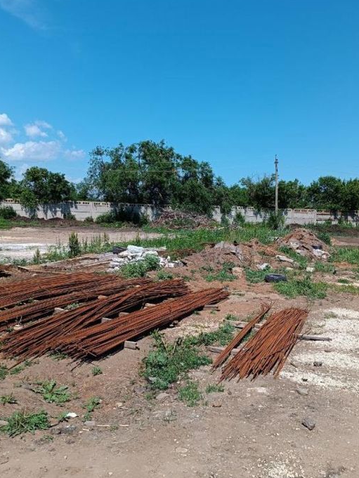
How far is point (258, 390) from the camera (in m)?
5.090
